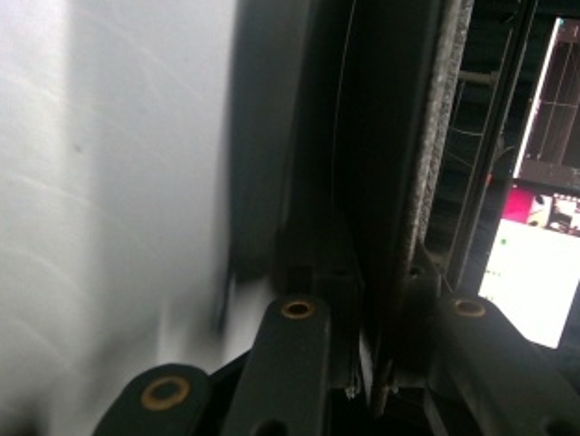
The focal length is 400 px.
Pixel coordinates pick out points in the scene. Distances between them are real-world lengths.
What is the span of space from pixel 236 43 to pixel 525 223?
1.75 meters

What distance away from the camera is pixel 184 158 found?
7.5 cm

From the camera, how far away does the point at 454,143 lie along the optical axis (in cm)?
183.1

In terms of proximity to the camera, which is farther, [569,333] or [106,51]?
[569,333]

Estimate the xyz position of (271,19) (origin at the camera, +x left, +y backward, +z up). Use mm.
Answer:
(4, -88, 43)

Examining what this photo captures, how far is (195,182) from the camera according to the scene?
0.263 ft

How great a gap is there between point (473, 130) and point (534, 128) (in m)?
0.33

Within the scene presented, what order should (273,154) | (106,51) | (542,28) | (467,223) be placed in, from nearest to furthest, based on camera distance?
(106,51) → (273,154) → (467,223) → (542,28)

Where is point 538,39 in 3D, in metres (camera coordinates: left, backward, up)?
(-0.943, -1.448, 0.677)

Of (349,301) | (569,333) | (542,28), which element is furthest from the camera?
(569,333)

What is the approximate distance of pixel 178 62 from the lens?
0.07 metres

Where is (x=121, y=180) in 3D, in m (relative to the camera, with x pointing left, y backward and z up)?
(0.026, -0.063, 0.006)

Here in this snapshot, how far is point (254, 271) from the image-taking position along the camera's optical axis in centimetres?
10.7

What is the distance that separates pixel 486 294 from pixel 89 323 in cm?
183.3

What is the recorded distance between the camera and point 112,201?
63 millimetres

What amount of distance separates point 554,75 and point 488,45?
324mm

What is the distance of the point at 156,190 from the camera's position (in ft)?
0.23

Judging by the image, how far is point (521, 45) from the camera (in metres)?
1.03

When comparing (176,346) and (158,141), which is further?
(176,346)

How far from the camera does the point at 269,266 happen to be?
0.11 m

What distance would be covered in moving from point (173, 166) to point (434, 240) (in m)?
2.00

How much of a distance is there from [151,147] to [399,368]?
6.2 centimetres
